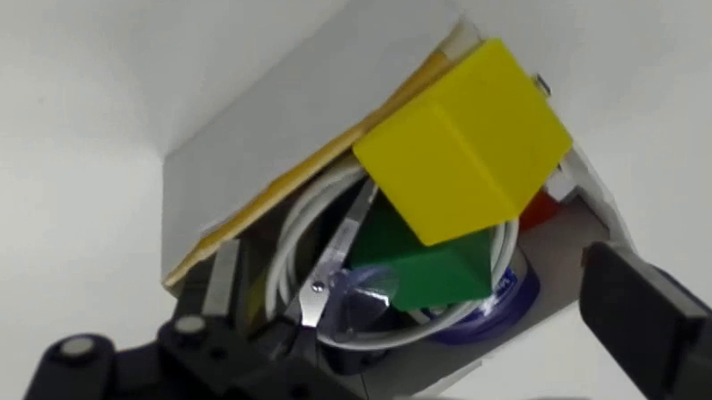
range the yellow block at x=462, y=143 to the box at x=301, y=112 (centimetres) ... 9.6
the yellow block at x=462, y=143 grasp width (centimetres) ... 6.8
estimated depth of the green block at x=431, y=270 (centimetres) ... 27.6
